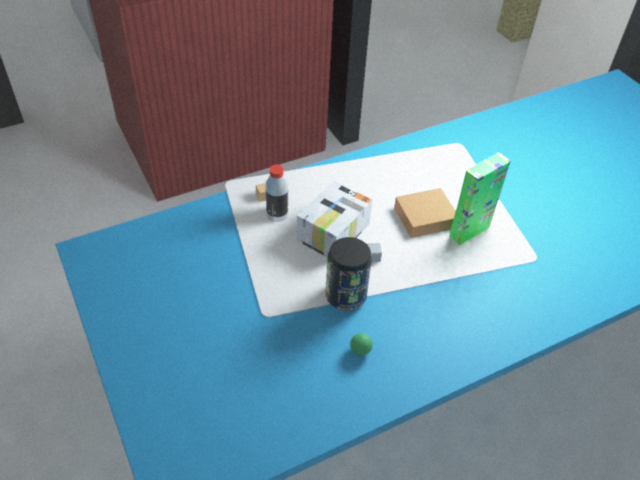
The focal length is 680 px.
Camera distance of the surface at (356, 273)? [m]
1.26 m
Can you tell how far the bottle @ (277, 195) is from the camera? [m]
1.44 m
Which is farther out, the box @ (333, 217) or the surface at (254, 169)?
the surface at (254, 169)
